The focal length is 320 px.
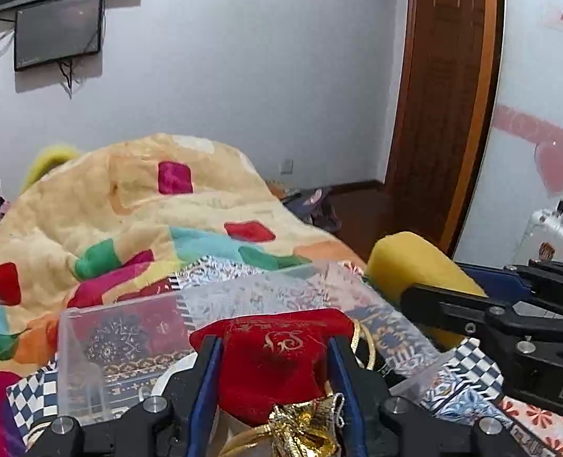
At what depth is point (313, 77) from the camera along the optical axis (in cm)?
175.1

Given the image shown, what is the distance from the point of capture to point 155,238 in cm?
52.5

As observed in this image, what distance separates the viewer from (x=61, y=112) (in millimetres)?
1115

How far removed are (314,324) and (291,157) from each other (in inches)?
73.74

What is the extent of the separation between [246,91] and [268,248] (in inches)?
50.04

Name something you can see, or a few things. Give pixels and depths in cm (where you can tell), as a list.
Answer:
- red velvet pouch (272, 360): 10.2 cm
- sponge (413, 261): 14.4 cm
- wooden door (444, 84): 171.3 cm
- gold bow (306, 435): 8.3 cm
- clear plastic box (121, 339)

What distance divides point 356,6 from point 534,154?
1.425m

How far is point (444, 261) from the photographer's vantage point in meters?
0.150

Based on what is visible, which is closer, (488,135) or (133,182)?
(133,182)

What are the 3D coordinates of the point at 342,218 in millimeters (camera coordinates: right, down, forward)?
(379, -69, 1984)

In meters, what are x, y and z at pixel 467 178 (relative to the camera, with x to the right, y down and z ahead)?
(0.769, -0.226, 1.162)

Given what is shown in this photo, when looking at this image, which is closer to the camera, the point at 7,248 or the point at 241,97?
the point at 7,248

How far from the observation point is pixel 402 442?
5.9cm

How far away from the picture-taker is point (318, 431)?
8.4cm

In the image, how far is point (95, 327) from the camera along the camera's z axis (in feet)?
0.698

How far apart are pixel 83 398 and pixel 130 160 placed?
2.054ft

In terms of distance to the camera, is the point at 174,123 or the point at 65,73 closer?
the point at 65,73

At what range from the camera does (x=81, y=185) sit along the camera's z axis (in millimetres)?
616
